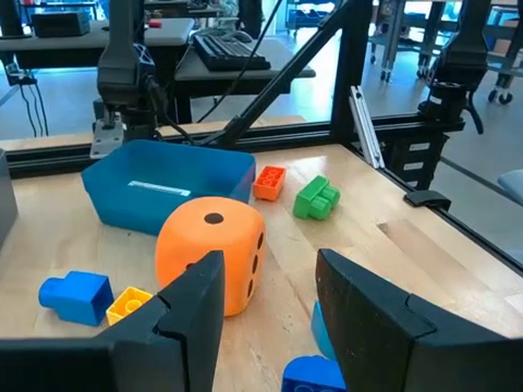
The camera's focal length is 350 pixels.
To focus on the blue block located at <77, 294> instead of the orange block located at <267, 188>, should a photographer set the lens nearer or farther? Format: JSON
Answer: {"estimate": "nearer"}
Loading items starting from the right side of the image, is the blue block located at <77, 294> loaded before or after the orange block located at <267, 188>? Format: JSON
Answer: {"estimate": "after"}
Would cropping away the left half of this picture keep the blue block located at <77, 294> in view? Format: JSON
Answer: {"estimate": "no"}
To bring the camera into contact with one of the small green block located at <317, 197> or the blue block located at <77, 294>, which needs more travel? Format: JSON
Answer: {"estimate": "the small green block"}
